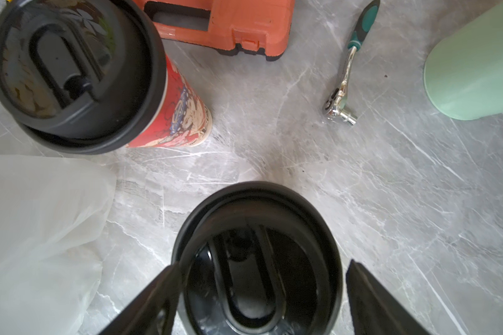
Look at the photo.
If this photo were flipped vertically, top to bottom, would the black lid seen at (77, 67) be on the right or left side of the mint-green cup seen at (494, 69)?
Answer:
left
For someone standing across from the camera and looking straight back at it, is the black lid seen at (77, 67) to the left or right of the mint-green cup seen at (494, 69)?
Answer:
right
